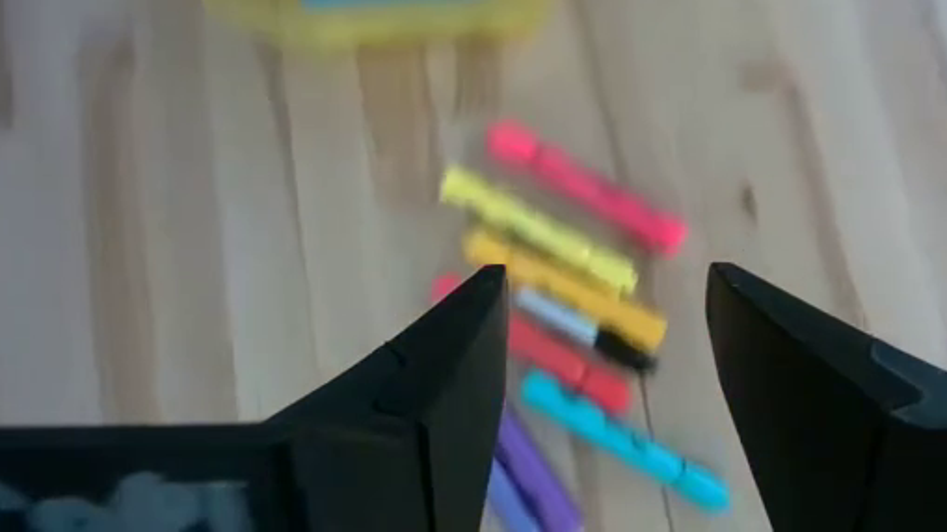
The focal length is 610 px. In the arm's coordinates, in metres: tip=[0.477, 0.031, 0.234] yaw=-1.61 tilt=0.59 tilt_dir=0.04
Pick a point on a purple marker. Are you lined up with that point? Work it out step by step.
Purple marker: pixel (551, 501)
Going straight down, the gripper lands at: (604, 321)
Gap right in the picture ~ -0.027 m
Gap up in the picture ~ -0.091 m
Picture right, in the arm's axes = (cos(yaw), sin(yaw)) = (cos(-1.61), sin(-1.61)) = (-0.039, -0.999)
Picture up, in the arm's axes = (-sin(yaw), cos(yaw)) = (0.999, -0.039)
Move = gap right * picture right + gap up * picture up = -0.027 * (-0.039, -0.999) + (-0.091) * (0.999, -0.039) = (-0.090, 0.031) m
New position = tip + move = (0.477, 0.031) + (-0.090, 0.031) = (0.387, 0.062) m
Length of the move = sqrt((-0.090)**2 + 0.031**2) = 0.095 m
Lined up (within 0.02 m)? 0.095 >= 0.02, so no
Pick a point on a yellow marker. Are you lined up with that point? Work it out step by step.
Yellow marker: pixel (501, 209)
Going straight down, the gripper lands at: (604, 321)
Gap right in the picture ~ -0.055 m
Gap up in the picture ~ 0.061 m
Picture right, in the arm's axes = (cos(yaw), sin(yaw)) = (cos(-1.61), sin(-1.61)) = (-0.039, -0.999)
Picture up, in the arm's axes = (-sin(yaw), cos(yaw)) = (0.999, -0.039)
Move = gap right * picture right + gap up * picture up = -0.055 * (-0.039, -0.999) + 0.061 * (0.999, -0.039) = (0.063, 0.053) m
New position = tip + move = (0.477, 0.031) + (0.063, 0.053) = (0.540, 0.084) m
Length of the move = sqrt(0.063**2 + 0.053**2) = 0.082 m
Lined up (within 0.02 m)? 0.082 >= 0.02, so no
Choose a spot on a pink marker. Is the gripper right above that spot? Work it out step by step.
Pink marker: pixel (521, 151)
Going straight down, the gripper lands at: (604, 321)
Gap right in the picture ~ -0.045 m
Gap up in the picture ~ 0.094 m
Picture right, in the arm's axes = (cos(yaw), sin(yaw)) = (cos(-1.61), sin(-1.61)) = (-0.039, -0.999)
Picture up, in the arm's axes = (-sin(yaw), cos(yaw)) = (0.999, -0.039)
Move = gap right * picture right + gap up * picture up = -0.045 * (-0.039, -0.999) + 0.094 * (0.999, -0.039) = (0.096, 0.041) m
New position = tip + move = (0.477, 0.031) + (0.096, 0.041) = (0.573, 0.072) m
Length of the move = sqrt(0.096**2 + 0.041**2) = 0.104 m
Lined up (within 0.02 m)? 0.104 >= 0.02, so no
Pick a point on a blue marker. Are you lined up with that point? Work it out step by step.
Blue marker: pixel (585, 419)
Going straight down, the gripper lands at: (604, 321)
Gap right in the picture ~ -0.010 m
Gap up in the picture ~ -0.050 m
Picture right, in the arm's axes = (cos(yaw), sin(yaw)) = (cos(-1.61), sin(-1.61)) = (-0.039, -0.999)
Picture up, in the arm's axes = (-sin(yaw), cos(yaw)) = (0.999, -0.039)
Move = gap right * picture right + gap up * picture up = -0.010 * (-0.039, -0.999) + (-0.050) * (0.999, -0.039) = (-0.050, 0.012) m
New position = tip + move = (0.477, 0.031) + (-0.050, 0.012) = (0.427, 0.043) m
Length of the move = sqrt((-0.050)**2 + 0.012**2) = 0.051 m
Lined up (within 0.02 m)? 0.051 >= 0.02, so no
